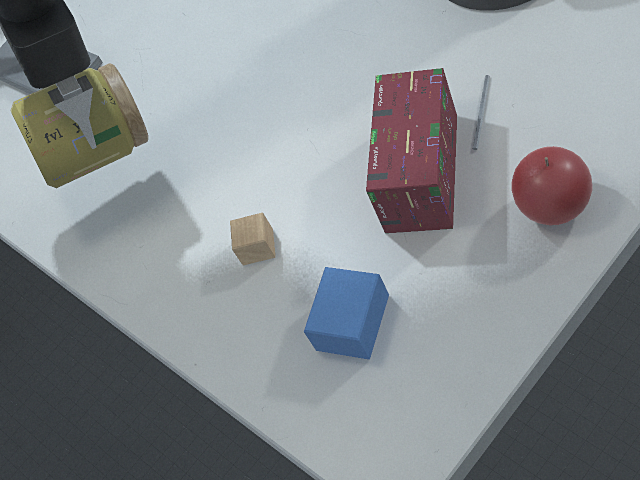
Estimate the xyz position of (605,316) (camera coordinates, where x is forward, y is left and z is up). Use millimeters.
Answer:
(1769, -453, -121)

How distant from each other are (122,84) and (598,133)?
42.4 centimetres

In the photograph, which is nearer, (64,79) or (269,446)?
(64,79)

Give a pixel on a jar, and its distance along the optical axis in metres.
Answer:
[66,137], 0.966 metres

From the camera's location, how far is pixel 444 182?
0.955 meters

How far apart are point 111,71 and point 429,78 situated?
0.282 metres

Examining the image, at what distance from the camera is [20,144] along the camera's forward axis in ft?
3.898

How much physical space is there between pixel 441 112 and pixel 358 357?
223 millimetres

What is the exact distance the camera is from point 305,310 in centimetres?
98.2

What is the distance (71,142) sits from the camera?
3.177 ft

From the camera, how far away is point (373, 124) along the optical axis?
3.199 ft

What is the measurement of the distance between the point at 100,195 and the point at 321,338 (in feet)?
1.047

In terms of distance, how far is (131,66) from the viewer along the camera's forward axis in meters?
1.202

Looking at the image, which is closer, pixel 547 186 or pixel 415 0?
pixel 547 186

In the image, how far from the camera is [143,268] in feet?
3.465

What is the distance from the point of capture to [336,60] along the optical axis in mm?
1123

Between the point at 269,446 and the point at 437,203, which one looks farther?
the point at 269,446

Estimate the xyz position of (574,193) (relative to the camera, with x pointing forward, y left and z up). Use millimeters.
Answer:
(911, -208, 38)
